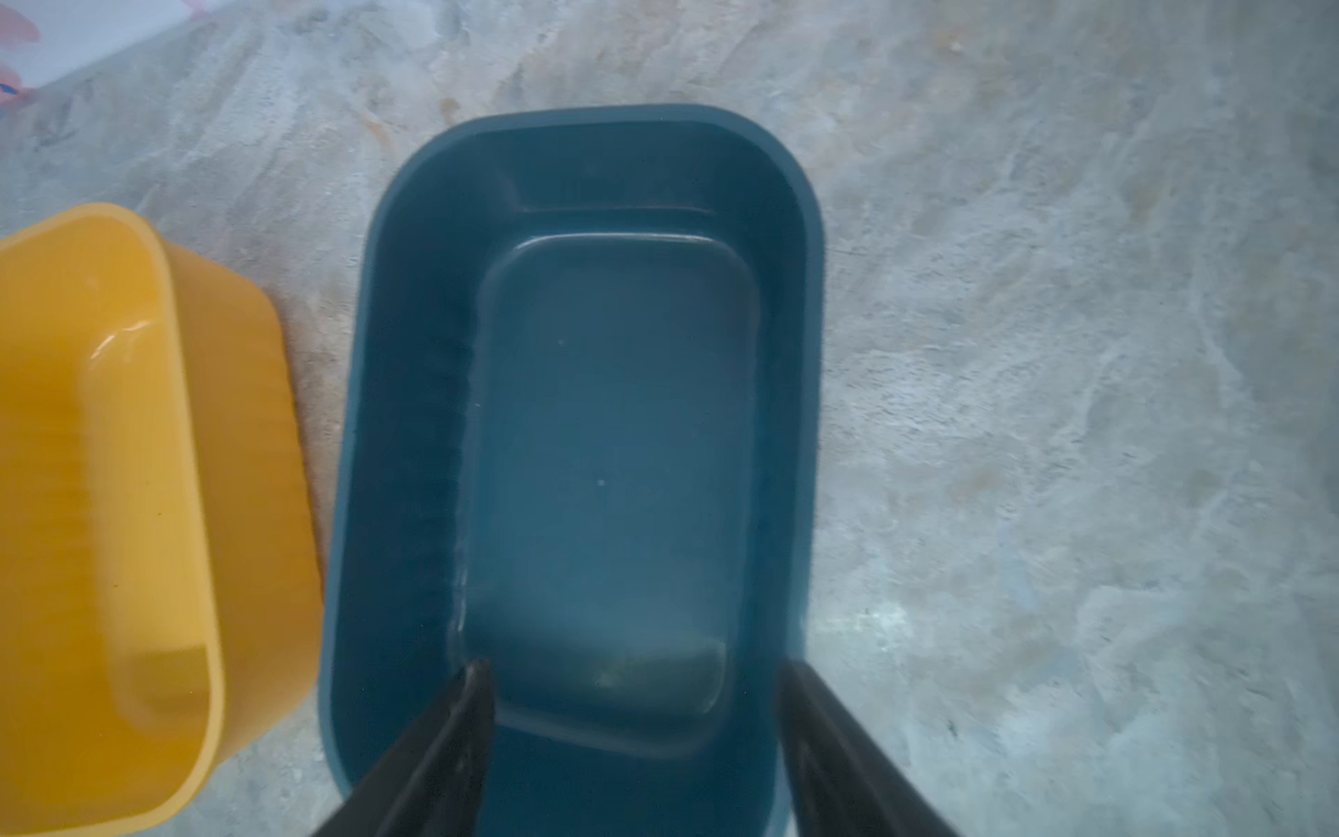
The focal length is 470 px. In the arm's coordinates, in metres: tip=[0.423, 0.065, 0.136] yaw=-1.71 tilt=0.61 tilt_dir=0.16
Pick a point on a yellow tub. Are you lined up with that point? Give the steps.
Yellow tub: pixel (160, 582)
Going straight down, the gripper lands at: (683, 569)
Gap right in the picture ≈ -0.292 m
Gap up in the picture ≈ -0.018 m
Picture right, in the arm's axes = (cos(yaw), sin(yaw)) = (cos(-1.71), sin(-1.71)) = (-0.139, -0.990)
Picture up, in the arm's axes = (-sin(yaw), cos(yaw)) = (0.990, -0.139)
Move = gap right × picture right + gap up × picture up = -0.292 × (-0.139, -0.990) + (-0.018) × (0.990, -0.139) = (0.023, 0.292) m
New position = tip + move = (0.423, 0.065) + (0.023, 0.292) = (0.446, 0.357) m
Length of the move = √(0.023² + 0.292²) = 0.293 m
Lined up (within 0.02 m)? 0.293 ≥ 0.02, so no
